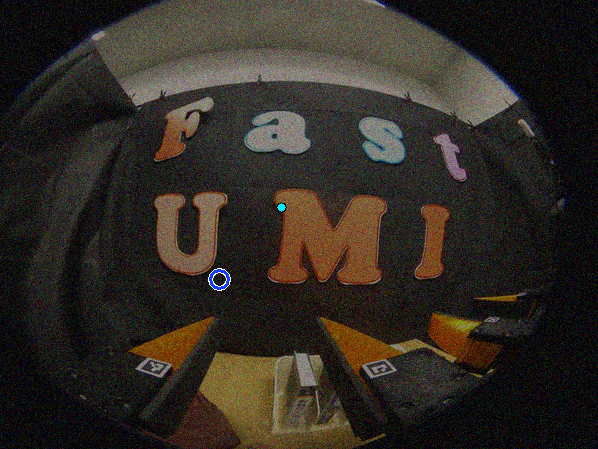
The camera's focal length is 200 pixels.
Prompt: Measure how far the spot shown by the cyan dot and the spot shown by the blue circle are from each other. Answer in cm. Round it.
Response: 34 centimeters

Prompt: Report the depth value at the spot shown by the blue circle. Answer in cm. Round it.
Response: 61 centimeters

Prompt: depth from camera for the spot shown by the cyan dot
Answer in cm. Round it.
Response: 63 centimeters

